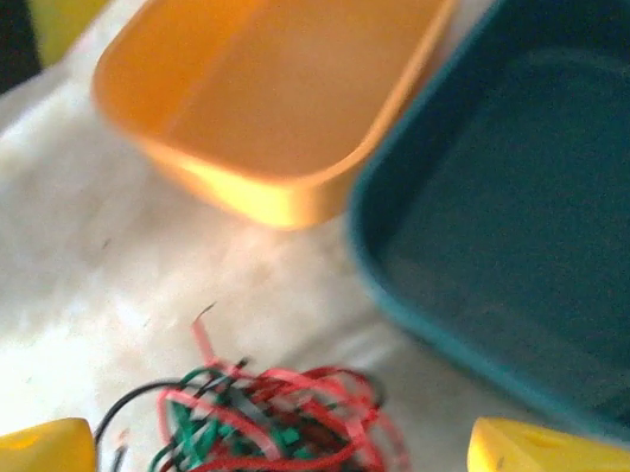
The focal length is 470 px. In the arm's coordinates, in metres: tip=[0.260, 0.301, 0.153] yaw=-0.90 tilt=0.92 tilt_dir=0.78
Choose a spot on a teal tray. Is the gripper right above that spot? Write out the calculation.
Teal tray: at (506, 212)
Going straight down, the gripper lands at: (317, 469)
Offset right in the image ≈ 0.108 m
Offset up in the image ≈ 0.130 m
Image right, in the arm's axes = (cos(yaw), sin(yaw)) = (cos(-0.90), sin(-0.90)) = (0.622, -0.783)
Image up, in the arm's axes = (-sin(yaw), cos(yaw)) = (0.783, 0.622)
Move = offset right × image right + offset up × image up = 0.108 × (0.622, -0.783) + 0.130 × (0.783, 0.622) = (0.169, -0.004) m
New position = tip + move = (0.260, 0.301) + (0.169, -0.004) = (0.429, 0.297) m
Length of the move = √(0.169² + (-0.004)²) = 0.169 m
Lined up (within 0.02 m)? 0.169 ≥ 0.02, so no
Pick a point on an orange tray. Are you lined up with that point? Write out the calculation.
Orange tray: at (258, 85)
Going straight down, the gripper lands at: (317, 469)
Offset right in the image ≈ -0.032 m
Offset up in the image ≈ 0.241 m
Image right, in the arm's axes = (cos(yaw), sin(yaw)) = (cos(-0.90), sin(-0.90)) = (0.622, -0.783)
Image up, in the arm's axes = (-sin(yaw), cos(yaw)) = (0.783, 0.622)
Move = offset right × image right + offset up × image up = -0.032 × (0.622, -0.783) + 0.241 × (0.783, 0.622) = (0.169, 0.175) m
New position = tip + move = (0.260, 0.301) + (0.169, 0.175) = (0.429, 0.476) m
Length of the move = √(0.169² + 0.175²) = 0.243 m
Lined up (within 0.02 m)? 0.243 ≥ 0.02, so no
